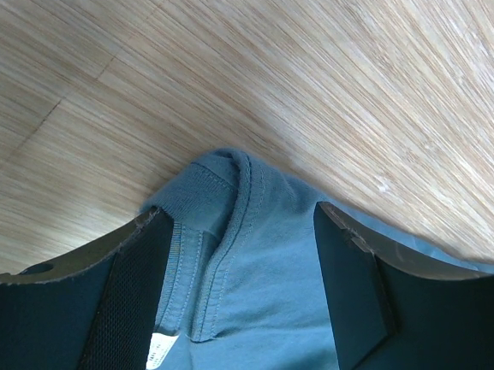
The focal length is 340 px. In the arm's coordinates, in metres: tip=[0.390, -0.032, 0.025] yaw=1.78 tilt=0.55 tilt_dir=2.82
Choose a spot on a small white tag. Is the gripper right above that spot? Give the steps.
Small white tag: at (162, 343)
Where the gripper would land: (244, 206)
Error right in the picture ≈ -0.044 m
Error up in the picture ≈ -0.084 m
Picture right, in the arm's axes = (cos(yaw), sin(yaw)) = (cos(1.78), sin(1.78)) = (-0.208, 0.978)
Picture up, in the arm's axes = (-sin(yaw), cos(yaw)) = (-0.978, -0.208)
Move = error right * picture right + error up * picture up = -0.044 * (-0.208, 0.978) + (-0.084) * (-0.978, -0.208) = (0.091, -0.026) m
Target = tip + move = (0.390, -0.032) + (0.091, -0.026) = (0.481, -0.058) m
Length of the move = sqrt(0.091^2 + (-0.026)^2) = 0.095 m
Lined up (within 0.02 m)? 0.095 >= 0.02, so no
